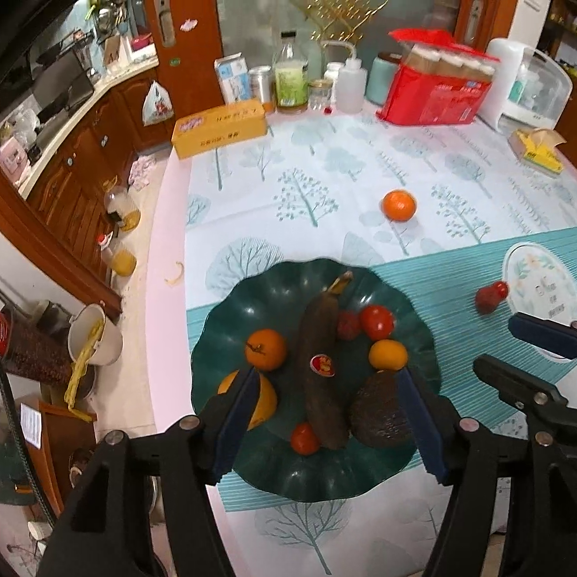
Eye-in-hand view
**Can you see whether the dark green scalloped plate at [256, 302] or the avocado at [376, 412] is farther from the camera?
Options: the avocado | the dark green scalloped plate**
the dark green scalloped plate

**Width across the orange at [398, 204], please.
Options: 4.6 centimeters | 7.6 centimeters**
4.6 centimeters

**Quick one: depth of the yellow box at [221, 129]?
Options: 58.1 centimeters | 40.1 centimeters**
40.1 centimeters

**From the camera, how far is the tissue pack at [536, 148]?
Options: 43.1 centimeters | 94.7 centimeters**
43.1 centimeters

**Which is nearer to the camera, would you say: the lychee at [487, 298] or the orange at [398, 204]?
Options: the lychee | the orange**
the lychee

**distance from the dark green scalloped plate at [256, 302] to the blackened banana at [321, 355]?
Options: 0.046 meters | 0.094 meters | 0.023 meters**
0.094 meters

